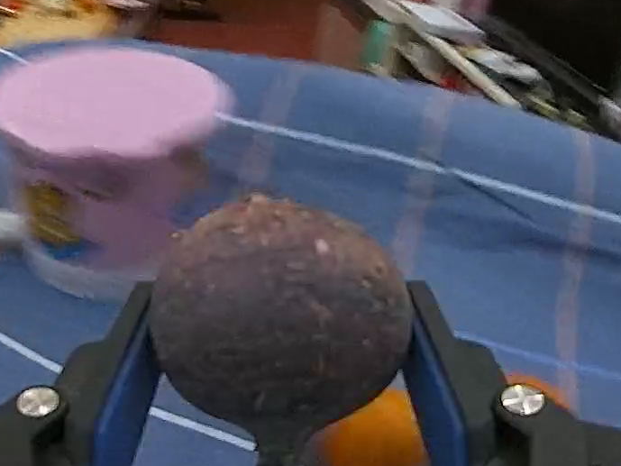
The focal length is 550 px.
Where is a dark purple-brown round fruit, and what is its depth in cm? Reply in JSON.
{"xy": [278, 310], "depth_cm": 8.7}
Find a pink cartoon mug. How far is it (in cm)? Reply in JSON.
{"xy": [103, 131], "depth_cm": 18.9}
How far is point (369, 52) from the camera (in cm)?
271.5
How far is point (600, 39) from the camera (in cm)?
139.2
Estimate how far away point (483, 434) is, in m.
0.07
